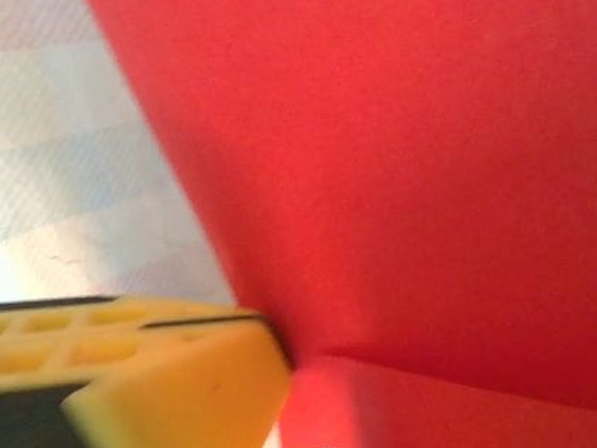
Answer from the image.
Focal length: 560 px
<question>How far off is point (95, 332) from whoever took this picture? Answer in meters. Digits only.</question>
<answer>0.096</answer>
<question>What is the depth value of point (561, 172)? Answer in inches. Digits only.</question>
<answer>2.3</answer>
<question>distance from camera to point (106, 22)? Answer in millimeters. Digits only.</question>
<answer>109</answer>
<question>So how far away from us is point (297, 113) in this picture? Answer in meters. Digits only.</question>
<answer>0.084</answer>
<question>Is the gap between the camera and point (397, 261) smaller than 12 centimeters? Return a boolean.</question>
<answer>True</answer>
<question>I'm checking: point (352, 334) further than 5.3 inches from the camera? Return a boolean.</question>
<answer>False</answer>
